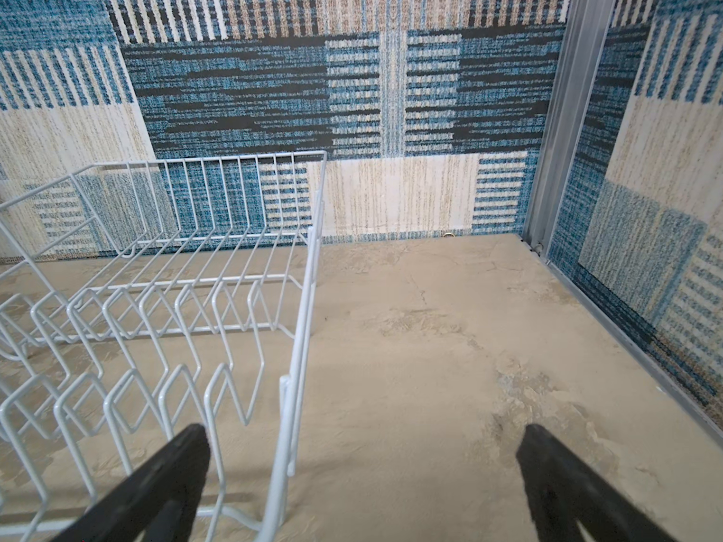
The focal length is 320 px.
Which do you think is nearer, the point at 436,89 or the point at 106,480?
the point at 106,480

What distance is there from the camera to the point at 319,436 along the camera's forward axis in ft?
0.79

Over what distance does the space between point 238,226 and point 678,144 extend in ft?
1.76

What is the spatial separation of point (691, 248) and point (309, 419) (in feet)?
1.19

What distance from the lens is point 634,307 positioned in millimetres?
352

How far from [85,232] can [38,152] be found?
0.12m

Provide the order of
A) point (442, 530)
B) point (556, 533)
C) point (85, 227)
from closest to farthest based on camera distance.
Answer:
1. point (556, 533)
2. point (442, 530)
3. point (85, 227)

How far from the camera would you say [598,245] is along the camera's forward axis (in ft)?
1.31

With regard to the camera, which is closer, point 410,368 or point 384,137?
point 410,368

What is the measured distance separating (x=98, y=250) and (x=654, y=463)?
27.87 inches

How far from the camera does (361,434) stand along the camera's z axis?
239 mm

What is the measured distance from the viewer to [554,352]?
29.5cm

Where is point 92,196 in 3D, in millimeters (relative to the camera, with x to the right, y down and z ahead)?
(-404, -105, 482)

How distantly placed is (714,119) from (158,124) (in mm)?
602

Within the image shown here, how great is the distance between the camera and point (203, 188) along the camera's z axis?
482 mm

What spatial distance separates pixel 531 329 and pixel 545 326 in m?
0.02

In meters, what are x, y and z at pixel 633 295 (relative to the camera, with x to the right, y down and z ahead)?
(0.302, 0.025, 0.352)

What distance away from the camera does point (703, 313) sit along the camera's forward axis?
11.00 inches

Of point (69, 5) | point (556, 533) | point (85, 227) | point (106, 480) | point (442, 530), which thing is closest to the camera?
point (556, 533)

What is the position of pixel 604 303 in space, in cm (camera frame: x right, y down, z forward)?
(30.3, 3.8, 39.7)

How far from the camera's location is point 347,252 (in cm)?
45.9

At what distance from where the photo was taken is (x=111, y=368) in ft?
1.00

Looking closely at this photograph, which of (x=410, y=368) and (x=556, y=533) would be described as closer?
(x=556, y=533)
